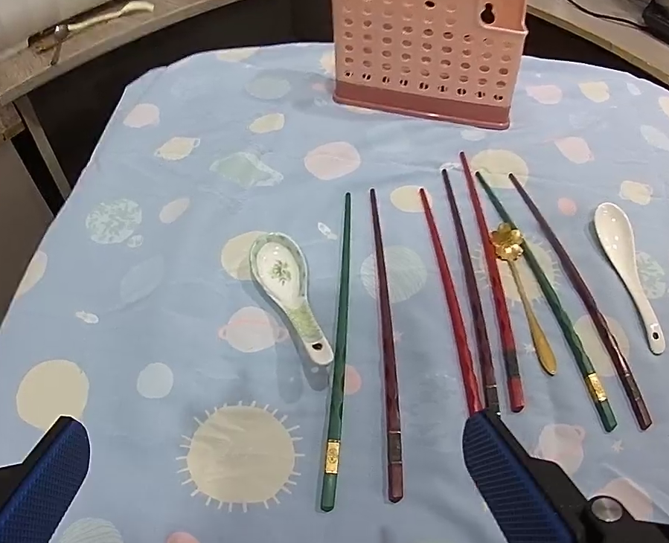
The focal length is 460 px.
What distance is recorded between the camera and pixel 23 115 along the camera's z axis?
1.660 ft

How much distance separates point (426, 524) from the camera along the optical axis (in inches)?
8.53

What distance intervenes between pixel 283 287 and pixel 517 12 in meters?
0.355

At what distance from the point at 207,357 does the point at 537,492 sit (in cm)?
23.6

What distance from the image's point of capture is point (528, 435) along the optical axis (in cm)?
24.7

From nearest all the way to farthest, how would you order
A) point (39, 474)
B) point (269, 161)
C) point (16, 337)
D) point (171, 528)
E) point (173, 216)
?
point (39, 474)
point (171, 528)
point (16, 337)
point (173, 216)
point (269, 161)

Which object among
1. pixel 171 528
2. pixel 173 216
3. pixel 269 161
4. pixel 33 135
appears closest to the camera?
pixel 171 528

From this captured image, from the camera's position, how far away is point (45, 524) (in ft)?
0.240

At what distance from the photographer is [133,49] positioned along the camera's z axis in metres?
0.561

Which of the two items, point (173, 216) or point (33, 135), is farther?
point (33, 135)

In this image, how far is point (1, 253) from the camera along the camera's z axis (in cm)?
59.0

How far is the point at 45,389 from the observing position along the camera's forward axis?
256mm

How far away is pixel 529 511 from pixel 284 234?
0.938 feet

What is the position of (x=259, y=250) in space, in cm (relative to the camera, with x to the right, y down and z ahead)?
(-5.5, -1.6, 33.4)

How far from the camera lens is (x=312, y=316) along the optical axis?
11.74 inches

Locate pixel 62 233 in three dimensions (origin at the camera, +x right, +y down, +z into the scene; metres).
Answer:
(-0.233, -0.035, 0.344)

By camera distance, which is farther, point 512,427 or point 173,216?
point 173,216

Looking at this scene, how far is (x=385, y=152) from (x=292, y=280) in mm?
160

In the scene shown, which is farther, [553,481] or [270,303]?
[270,303]

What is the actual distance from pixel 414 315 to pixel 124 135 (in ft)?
1.128

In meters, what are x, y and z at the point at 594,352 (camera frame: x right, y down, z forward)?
(0.184, 0.055, 0.280)

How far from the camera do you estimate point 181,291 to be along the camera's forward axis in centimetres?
31.2

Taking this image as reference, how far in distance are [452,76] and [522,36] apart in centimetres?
8.3
